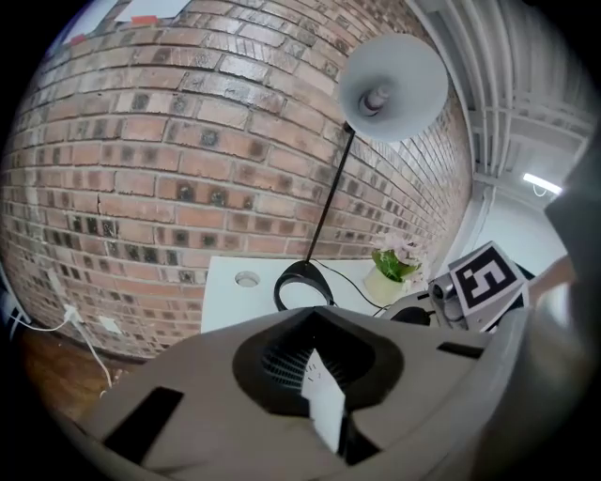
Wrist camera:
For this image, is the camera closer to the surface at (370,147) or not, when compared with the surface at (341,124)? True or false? False
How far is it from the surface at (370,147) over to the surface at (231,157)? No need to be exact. Close to 428 millimetres.
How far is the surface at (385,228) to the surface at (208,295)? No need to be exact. Estimated: 730 millimetres.
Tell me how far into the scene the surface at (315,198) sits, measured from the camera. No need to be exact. 410 millimetres.
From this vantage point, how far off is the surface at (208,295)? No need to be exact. It's 225 millimetres away.
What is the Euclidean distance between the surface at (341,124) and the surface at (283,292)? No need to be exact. roughly 477 millimetres
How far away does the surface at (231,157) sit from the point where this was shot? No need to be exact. It's about 266 millimetres away.
